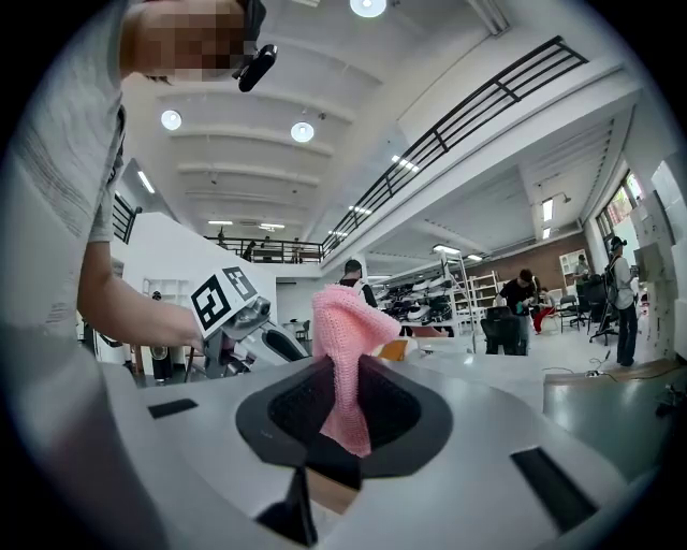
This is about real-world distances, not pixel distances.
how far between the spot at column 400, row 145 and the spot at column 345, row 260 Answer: roughly 4.35 metres
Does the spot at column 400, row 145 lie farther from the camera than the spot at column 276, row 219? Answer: no
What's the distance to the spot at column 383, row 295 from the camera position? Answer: roughly 3.27 metres
